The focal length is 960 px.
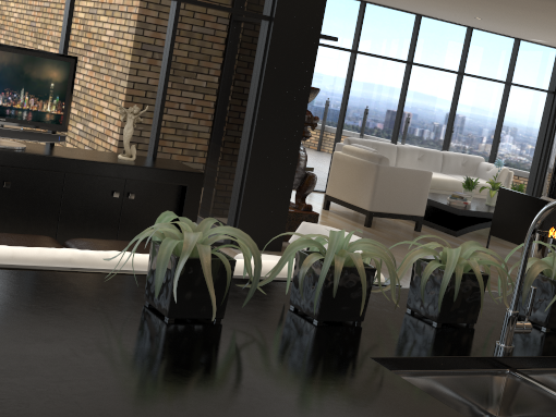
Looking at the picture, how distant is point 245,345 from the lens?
2.04 meters

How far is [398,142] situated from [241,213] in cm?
618

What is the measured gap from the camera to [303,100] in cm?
855

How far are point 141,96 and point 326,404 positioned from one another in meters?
6.40

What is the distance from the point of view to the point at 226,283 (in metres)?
2.17

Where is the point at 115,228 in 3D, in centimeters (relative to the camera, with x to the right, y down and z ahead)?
(-122, 15, 731)

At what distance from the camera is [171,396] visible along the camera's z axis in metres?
1.67

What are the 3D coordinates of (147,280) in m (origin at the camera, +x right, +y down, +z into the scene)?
(-0.30, 0.17, 2.23)

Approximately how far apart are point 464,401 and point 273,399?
0.72 m

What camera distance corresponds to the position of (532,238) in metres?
2.32

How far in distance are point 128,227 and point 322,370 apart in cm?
553

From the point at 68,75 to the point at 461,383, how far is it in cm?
540

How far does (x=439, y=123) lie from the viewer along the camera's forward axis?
14.5 metres

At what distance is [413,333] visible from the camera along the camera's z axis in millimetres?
2390

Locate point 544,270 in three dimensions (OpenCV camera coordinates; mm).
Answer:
(779, 182, 2778)

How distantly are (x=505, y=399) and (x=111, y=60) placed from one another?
5957 millimetres

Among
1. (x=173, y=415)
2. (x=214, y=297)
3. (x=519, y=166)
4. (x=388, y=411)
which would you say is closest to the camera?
(x=173, y=415)

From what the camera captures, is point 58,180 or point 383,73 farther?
point 383,73

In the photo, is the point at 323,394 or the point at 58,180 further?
the point at 58,180

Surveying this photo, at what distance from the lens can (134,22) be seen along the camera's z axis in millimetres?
7769

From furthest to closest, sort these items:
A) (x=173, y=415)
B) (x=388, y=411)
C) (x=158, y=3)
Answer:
(x=158, y=3)
(x=388, y=411)
(x=173, y=415)

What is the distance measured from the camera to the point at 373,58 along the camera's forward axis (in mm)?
13681

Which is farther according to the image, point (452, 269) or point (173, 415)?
point (452, 269)
